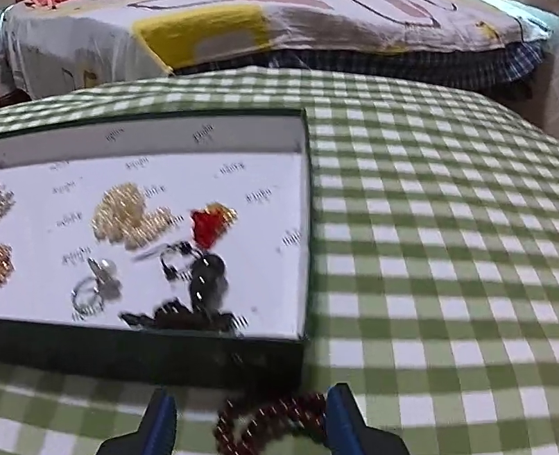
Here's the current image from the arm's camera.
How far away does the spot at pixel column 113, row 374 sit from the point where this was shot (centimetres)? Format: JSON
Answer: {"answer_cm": 16.0}
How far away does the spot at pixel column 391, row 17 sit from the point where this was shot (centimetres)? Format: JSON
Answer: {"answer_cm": 86.1}
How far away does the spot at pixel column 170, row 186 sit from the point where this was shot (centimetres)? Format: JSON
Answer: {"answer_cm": 28.4}
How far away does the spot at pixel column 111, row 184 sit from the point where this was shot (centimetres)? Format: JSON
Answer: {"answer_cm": 29.0}
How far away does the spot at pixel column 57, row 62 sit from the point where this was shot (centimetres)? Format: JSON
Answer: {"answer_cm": 87.8}
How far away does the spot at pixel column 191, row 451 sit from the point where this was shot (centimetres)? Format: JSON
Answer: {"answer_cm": 13.9}
